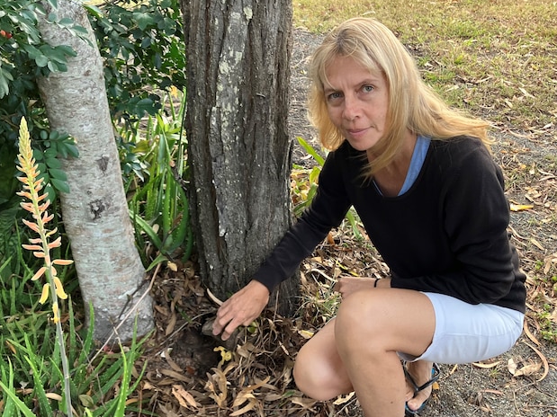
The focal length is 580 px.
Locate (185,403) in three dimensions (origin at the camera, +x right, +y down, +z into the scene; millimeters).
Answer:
(-335, 706, 2101)

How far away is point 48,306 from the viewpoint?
7.52 ft

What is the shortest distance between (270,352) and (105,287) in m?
0.70

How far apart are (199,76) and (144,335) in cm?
104

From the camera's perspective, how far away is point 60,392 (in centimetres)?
193

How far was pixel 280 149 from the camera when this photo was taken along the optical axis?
7.20 feet

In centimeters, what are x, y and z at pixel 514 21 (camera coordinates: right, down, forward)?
(253, -202, 616)

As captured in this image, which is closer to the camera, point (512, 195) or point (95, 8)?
point (95, 8)

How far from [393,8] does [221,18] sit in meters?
5.00

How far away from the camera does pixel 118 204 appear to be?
6.83 ft

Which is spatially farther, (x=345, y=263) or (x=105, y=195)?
(x=345, y=263)

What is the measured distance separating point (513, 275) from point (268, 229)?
930 millimetres

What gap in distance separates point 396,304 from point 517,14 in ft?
18.2

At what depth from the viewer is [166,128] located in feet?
9.82

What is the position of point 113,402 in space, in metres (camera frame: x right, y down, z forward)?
(-0.51, 0.60, 1.79)

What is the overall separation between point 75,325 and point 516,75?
4294mm

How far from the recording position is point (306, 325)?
8.34 ft

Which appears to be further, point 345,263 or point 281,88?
point 345,263

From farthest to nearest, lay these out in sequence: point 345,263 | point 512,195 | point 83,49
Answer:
point 512,195
point 345,263
point 83,49

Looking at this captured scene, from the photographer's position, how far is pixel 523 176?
12.6 ft

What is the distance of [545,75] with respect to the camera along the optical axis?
5024mm

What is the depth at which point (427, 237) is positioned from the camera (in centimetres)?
199

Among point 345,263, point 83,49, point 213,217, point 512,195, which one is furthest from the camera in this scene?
point 512,195
